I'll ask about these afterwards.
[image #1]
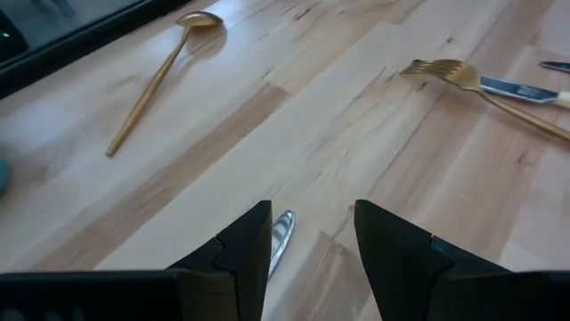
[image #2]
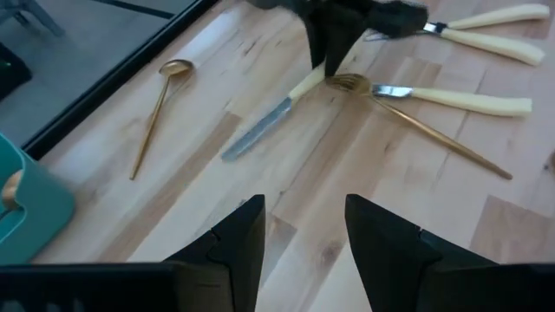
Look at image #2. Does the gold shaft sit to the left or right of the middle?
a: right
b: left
b: left

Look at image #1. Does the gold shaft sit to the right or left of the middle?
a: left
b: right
a: left

